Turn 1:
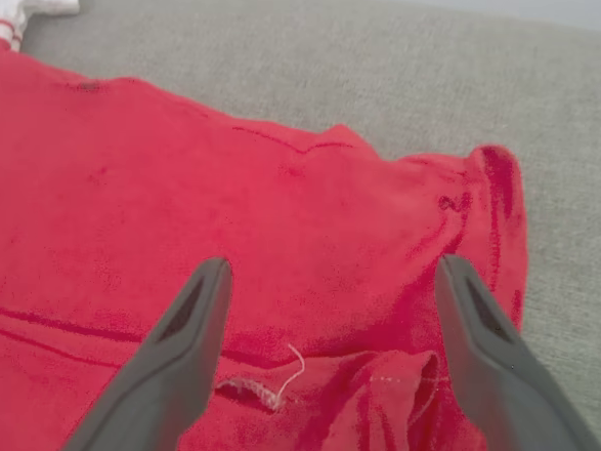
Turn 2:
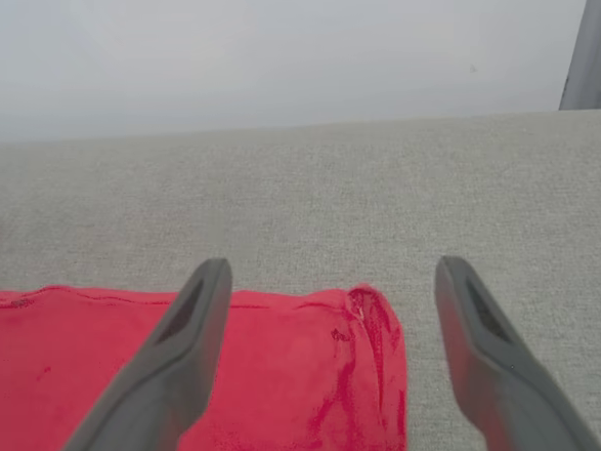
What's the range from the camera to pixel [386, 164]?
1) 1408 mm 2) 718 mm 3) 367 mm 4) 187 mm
3
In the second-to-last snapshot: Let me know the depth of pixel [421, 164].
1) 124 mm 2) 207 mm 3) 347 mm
2
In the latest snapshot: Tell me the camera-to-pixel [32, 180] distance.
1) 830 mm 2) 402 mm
2
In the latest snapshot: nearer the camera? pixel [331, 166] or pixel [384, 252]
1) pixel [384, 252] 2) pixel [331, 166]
1
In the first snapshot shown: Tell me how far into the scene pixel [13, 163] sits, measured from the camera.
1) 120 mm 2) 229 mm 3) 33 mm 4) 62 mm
2
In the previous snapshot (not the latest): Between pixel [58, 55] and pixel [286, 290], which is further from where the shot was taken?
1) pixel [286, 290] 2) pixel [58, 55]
2
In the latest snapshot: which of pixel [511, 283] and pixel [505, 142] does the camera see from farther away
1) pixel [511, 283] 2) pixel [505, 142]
2
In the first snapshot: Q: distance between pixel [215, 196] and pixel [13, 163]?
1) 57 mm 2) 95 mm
2
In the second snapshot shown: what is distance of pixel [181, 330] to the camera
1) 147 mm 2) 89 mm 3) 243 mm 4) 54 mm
2
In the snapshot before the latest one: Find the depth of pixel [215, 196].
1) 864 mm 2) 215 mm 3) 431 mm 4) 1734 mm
2
